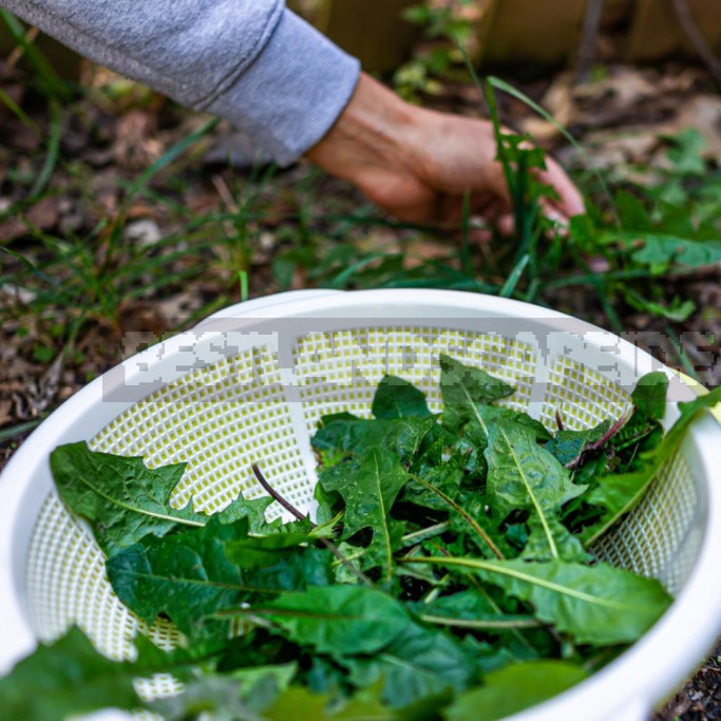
* **further back: point (696, 23) or the blade of grass located at (562, 131):** point (696, 23)
* **the ribbed cuff located at (290, 90) distance from viewpoint:** 0.756 m
* **measured depth of point (668, 64):** 1.122 m
* **measured depth of point (197, 39):** 0.701 m
* **point (525, 195) depth from viewpoint:** 0.795 m
